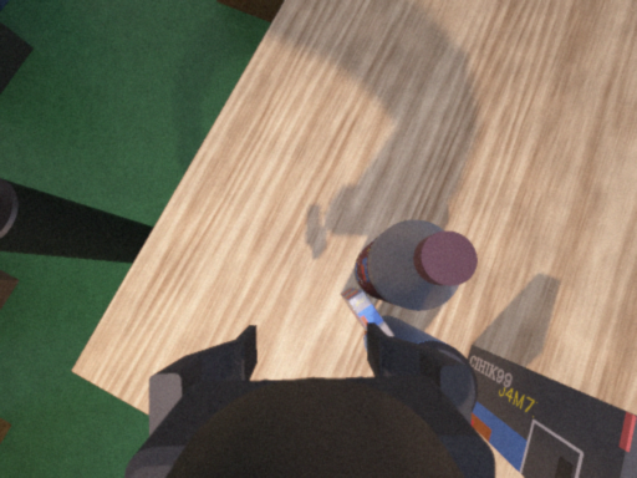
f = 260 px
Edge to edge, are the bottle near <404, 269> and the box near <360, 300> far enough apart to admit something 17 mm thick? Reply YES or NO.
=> NO.
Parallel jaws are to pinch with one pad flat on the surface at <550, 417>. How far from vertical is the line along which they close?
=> 90°.
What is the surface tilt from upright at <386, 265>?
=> 32°.
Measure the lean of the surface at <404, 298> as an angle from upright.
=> 31°.
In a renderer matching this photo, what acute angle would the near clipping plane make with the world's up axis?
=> 81°.
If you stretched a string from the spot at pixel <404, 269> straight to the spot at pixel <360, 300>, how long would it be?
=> 46 mm.
